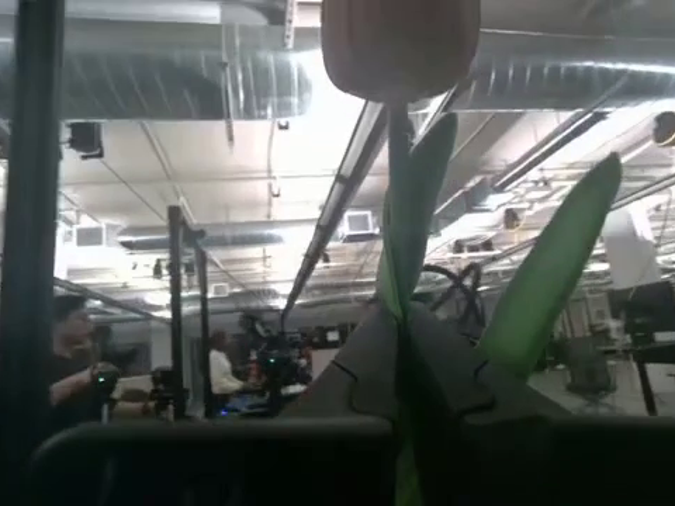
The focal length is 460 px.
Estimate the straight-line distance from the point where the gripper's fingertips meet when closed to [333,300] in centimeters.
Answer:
468.8

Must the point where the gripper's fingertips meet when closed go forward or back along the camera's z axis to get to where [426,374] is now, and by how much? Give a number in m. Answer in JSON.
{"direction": "back", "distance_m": 0.032}

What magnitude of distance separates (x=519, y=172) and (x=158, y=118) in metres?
3.563

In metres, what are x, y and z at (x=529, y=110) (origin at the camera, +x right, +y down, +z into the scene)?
(1.305, -0.969, 3.001)

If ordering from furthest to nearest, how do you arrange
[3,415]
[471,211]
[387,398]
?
[471,211] → [3,415] → [387,398]

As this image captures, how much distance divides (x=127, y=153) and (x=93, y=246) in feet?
4.051

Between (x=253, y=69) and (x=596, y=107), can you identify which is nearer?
(x=253, y=69)

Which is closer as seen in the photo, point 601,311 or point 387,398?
point 387,398

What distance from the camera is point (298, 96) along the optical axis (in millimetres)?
2514

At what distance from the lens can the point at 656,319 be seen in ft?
11.382

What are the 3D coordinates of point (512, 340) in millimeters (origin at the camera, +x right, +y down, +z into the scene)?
(38, 19, 96)

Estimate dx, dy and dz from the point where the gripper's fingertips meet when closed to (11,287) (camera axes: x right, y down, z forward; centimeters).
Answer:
(-30.8, 1.3, 30.7)

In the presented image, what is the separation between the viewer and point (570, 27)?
105.33 inches

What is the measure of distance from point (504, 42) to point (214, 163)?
2.444 m

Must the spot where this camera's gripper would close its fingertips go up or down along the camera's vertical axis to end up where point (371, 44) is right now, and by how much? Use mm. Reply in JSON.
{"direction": "up", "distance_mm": 61}

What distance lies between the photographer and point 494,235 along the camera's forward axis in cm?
513.5

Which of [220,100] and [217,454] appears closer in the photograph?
[217,454]

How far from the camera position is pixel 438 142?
101 millimetres

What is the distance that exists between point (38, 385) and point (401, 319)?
42.7 centimetres

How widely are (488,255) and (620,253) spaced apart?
1.336 m

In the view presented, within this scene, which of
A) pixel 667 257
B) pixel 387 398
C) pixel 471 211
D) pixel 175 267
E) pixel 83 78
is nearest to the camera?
pixel 387 398

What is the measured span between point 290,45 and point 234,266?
291.8 centimetres

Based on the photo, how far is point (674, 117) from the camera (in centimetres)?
396.3

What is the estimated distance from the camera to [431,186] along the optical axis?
0.328 ft

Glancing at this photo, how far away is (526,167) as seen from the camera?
179.85 inches

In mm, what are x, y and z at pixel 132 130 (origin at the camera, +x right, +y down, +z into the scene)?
(-1515, -915, 3400)

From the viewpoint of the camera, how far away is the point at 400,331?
0.089 m
